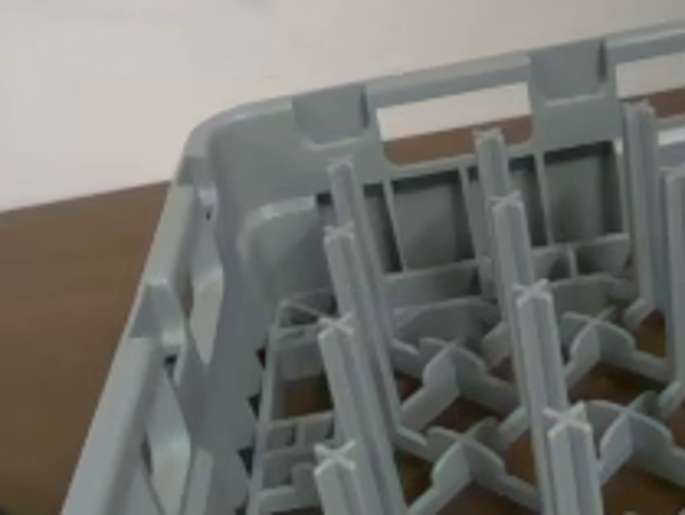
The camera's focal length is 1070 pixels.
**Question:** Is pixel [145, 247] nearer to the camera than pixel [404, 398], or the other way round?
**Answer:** Pixel [404, 398].

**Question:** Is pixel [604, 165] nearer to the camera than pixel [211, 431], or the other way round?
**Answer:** Pixel [211, 431].

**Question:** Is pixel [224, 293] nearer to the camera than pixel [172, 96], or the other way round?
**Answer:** Pixel [224, 293].

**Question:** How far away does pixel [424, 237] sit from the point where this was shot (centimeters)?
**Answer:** Approx. 45.4cm.

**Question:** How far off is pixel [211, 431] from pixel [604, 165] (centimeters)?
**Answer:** Approx. 20.3cm.

